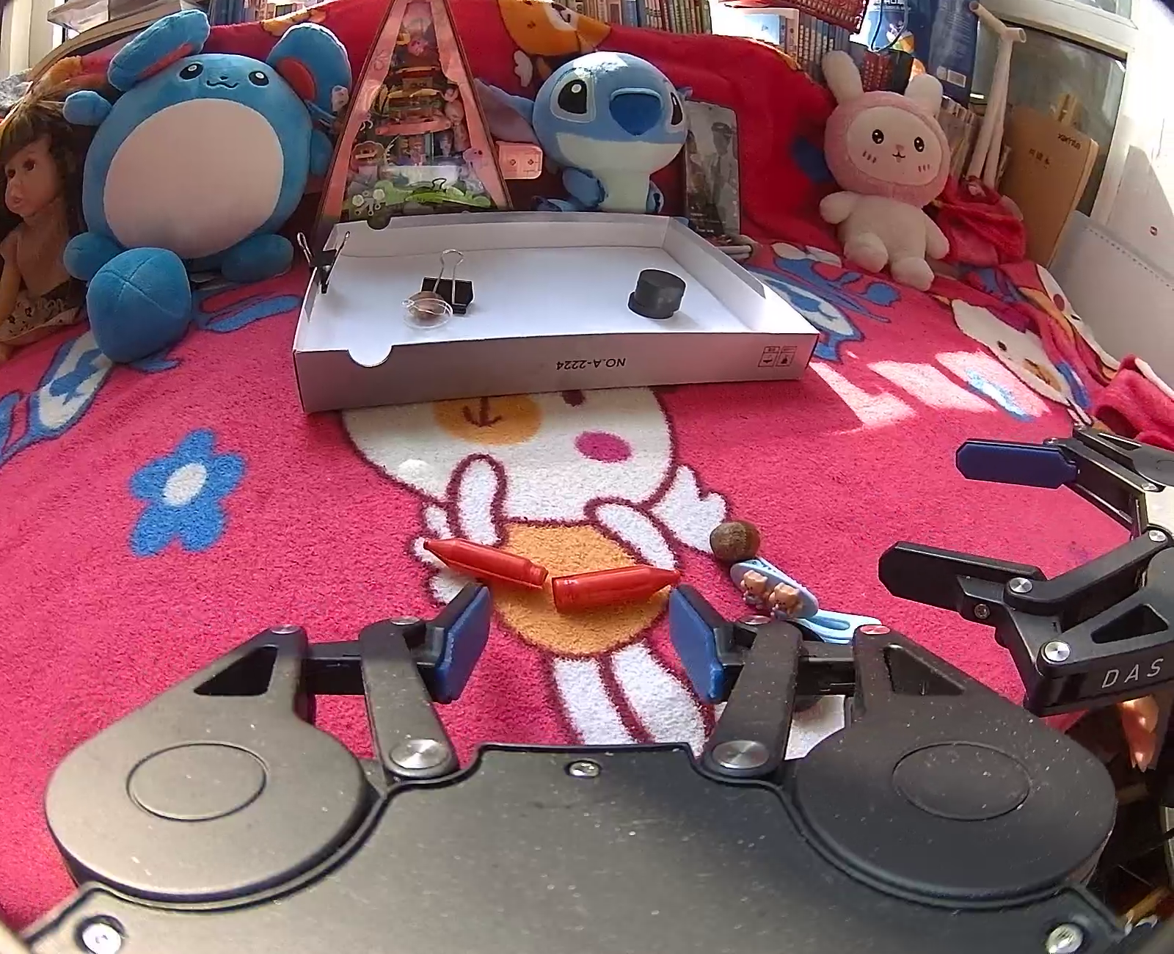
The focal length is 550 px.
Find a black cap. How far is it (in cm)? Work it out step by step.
Position in the image: (655, 294)
Edge pixels: (635, 287), (681, 302)
Apparent size = sqrt((681 - 635)^2 + (302 - 287)^2) = 48 px
Actual size: about 3.3 cm
Distance from the camera = focal length * actual size / apparent size = 550 * 3.3 / 48 = 37.8 cm
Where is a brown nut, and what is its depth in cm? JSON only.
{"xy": [734, 540], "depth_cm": 20.5}
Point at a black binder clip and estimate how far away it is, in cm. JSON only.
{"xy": [448, 288], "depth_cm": 33.8}
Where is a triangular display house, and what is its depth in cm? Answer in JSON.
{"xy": [415, 133], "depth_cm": 37.8}
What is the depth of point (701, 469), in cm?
25.6
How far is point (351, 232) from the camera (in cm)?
39.0
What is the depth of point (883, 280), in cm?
52.1
